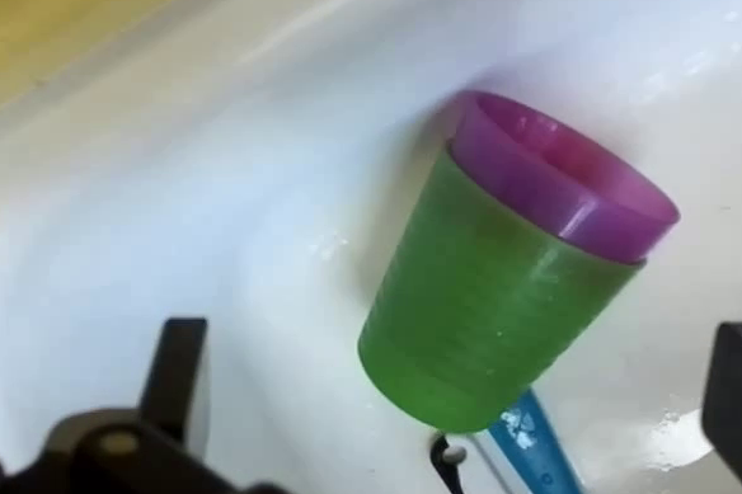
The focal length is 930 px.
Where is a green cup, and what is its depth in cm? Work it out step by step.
Position in the image: (491, 297)
Edge pixels: (392, 261), (556, 358)
Span in the image = sqrt((556 - 392)**2 + (358 - 261)**2) = 191 px
Actual span ~ 6.1 cm
Distance from the camera = focal length * actual span / span in the image = 930 * 6.1 / 191 = 29.7 cm
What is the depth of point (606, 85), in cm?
33.4
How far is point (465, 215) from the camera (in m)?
0.293
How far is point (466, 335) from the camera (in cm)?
30.0
